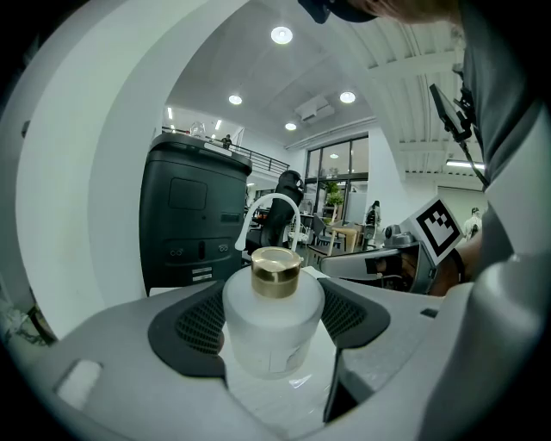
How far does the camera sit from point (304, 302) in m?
0.067

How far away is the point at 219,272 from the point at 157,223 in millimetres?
389

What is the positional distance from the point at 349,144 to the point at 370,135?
132.0 cm

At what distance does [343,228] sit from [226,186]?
45.42 inches

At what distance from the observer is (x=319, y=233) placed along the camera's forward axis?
2.068 metres

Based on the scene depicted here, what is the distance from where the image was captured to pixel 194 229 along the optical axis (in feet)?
1.700

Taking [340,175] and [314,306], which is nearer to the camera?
[314,306]

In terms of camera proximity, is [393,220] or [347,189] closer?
[393,220]

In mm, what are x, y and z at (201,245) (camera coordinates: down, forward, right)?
(123, 547, -340)

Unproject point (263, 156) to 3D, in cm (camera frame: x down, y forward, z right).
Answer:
(-309.1, 596.3, -53.0)

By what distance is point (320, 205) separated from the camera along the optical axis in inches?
250.98

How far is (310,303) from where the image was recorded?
0.221 feet

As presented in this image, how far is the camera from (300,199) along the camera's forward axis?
1.258m

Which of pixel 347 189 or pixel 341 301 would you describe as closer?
pixel 341 301

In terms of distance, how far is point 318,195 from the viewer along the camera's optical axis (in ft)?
21.077

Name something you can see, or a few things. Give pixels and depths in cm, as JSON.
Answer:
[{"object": "bottle", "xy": [274, 327], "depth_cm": 5.7}]

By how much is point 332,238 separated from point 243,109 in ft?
19.423

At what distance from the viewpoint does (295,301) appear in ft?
0.219
